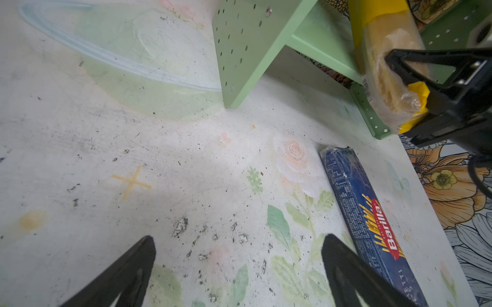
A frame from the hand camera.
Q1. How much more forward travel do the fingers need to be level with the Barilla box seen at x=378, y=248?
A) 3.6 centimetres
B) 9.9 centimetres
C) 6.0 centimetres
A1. B

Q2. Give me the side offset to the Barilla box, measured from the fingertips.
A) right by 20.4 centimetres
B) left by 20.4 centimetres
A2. A

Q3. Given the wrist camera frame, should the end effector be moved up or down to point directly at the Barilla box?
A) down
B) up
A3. A

